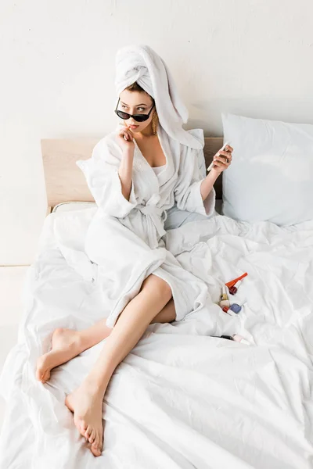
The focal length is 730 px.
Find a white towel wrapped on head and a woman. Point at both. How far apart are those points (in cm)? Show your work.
White towel wrapped on head: at (156, 87), depth ≈ 263.5 cm
Woman: at (137, 227), depth ≈ 273.6 cm
Difference across the image ≈ 51.0 cm
Depth difference = 273.6 − 263.5 = 10.1 cm
Total distance = √(difference across the image² + depth difference²) = √(51.0² + 10.1²) = 52.0 cm
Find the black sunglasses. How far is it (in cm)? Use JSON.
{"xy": [134, 116], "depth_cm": 263.5}
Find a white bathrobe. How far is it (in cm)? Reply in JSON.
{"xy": [143, 220], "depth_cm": 276.6}
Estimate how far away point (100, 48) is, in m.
2.883
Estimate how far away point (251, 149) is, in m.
2.949
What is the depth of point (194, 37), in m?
2.871
